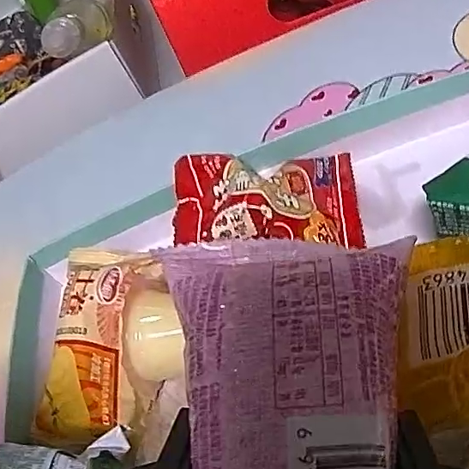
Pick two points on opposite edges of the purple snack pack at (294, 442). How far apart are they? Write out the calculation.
True span ≈ 3.9 cm
Edges: (191, 448), (394, 437)
Span in the image = √((394 − 191)² + (448 − 437)²) = 203 px
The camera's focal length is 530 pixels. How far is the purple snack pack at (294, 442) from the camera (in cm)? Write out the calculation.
Distance = focal length × true span ÷ span in the image = 530 × 3.9 ÷ 203 = 10.2 cm
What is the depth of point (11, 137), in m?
0.396
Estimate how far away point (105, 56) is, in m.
0.374
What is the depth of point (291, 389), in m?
0.101
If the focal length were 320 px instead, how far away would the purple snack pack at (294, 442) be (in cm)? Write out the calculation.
Distance = focal length × true span ÷ span in the image = 320 × 3.9 ÷ 203 = 6.1 cm
